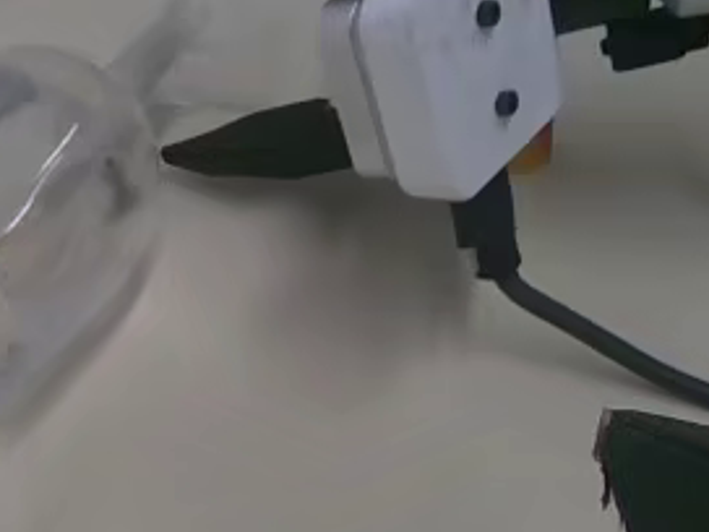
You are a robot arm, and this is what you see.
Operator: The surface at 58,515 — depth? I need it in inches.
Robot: Approximately 8.9 in.
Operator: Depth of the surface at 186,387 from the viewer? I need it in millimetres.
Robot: Approximately 264 mm.
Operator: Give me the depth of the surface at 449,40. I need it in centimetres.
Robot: Approximately 21.0 cm.
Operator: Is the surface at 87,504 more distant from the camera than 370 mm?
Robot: No.
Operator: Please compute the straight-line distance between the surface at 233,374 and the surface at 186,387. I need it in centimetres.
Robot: Approximately 1.3 cm.
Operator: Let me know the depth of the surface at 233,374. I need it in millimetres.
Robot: Approximately 268 mm.
